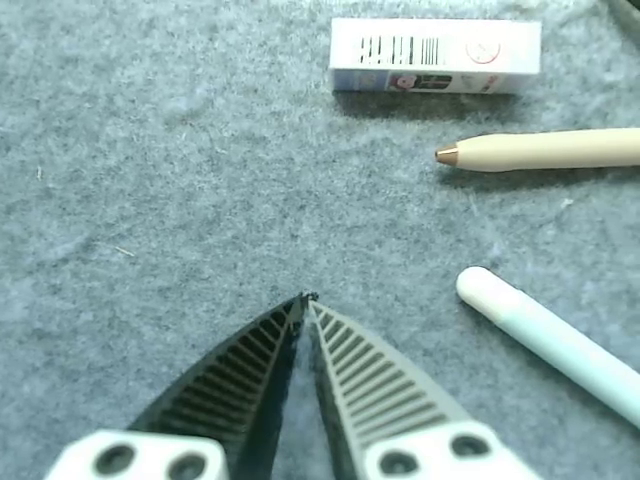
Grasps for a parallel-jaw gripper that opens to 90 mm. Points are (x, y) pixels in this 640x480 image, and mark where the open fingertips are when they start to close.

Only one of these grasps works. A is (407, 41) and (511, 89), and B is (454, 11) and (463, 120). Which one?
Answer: B

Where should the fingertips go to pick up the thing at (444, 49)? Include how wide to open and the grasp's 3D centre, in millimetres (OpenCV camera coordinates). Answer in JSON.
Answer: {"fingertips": [[427, 125], [430, 8]], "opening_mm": 38, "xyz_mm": [33, -53, 139]}

